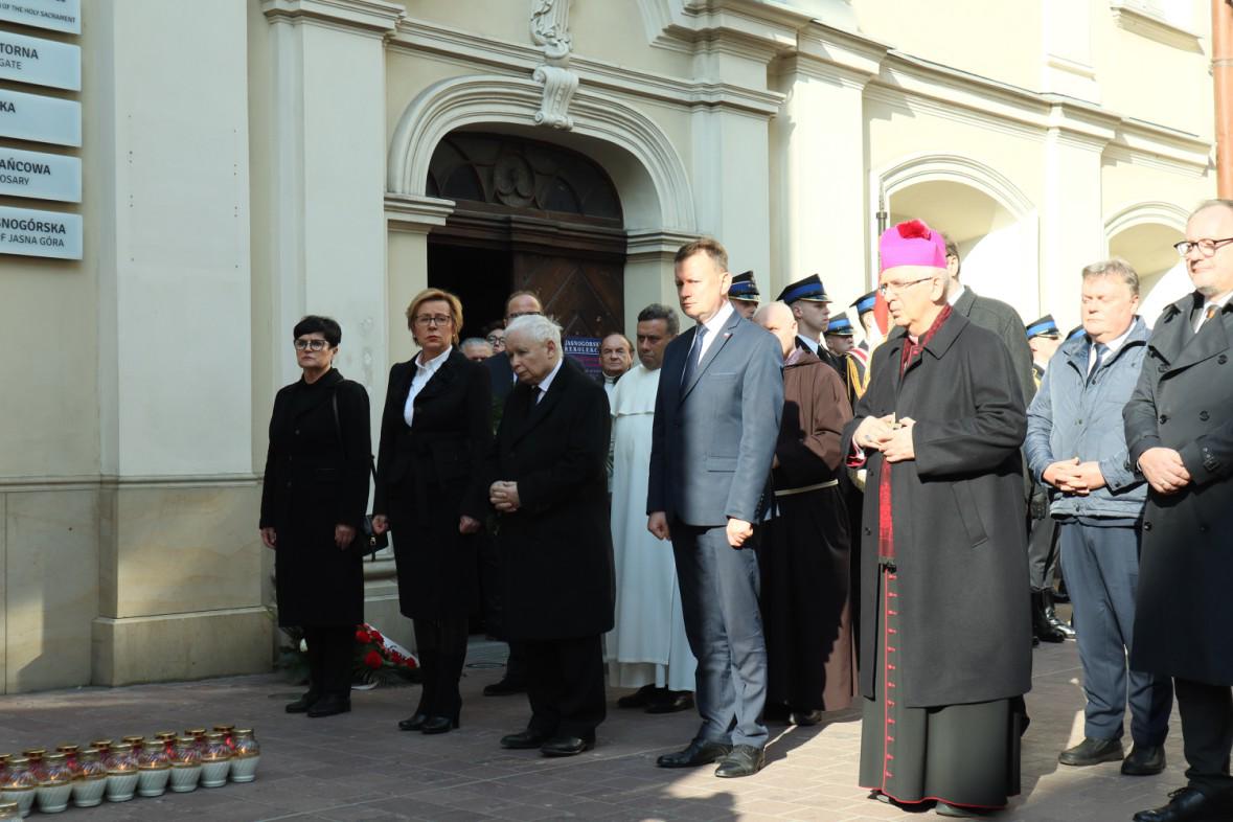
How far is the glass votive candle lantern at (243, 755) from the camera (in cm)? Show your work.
Endpoints: (247, 728), (243, 783)
Physical size ≈ 20.3 cm
Apparent size = sqrt((247 - 243)^2 + (783 - 728)^2) = 55 px
Focal length ≈ 1460 px
Depth = focal length * physical size / apparent size = 1460 * 20.3 / 55 = 538.9 cm
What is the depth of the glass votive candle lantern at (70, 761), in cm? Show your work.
Endpoints: (69, 744), (69, 776)
Physical size ≈ 11.3 cm
Apparent size = 776 - 744 = 32 px
Depth = focal length * physical size / apparent size = 1460 * 11.3 / 32 = 515.6 cm
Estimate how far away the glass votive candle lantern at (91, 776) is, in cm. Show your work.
Endpoints: (92, 746), (85, 807)
Physical size ≈ 21.3 cm
Apparent size = sqrt((92 - 85)^2 + (807 - 746)^2) = 61 px
Depth = focal length * physical size / apparent size = 1460 * 21.3 / 61 = 509.8 cm
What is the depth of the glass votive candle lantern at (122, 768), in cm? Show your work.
Endpoints: (124, 741), (121, 802)
Physical size ≈ 21.2 cm
Apparent size = sqrt((124 - 121)^2 + (802 - 741)^2) = 61 px
Depth = focal length * physical size / apparent size = 1460 * 21.2 / 61 = 507.4 cm
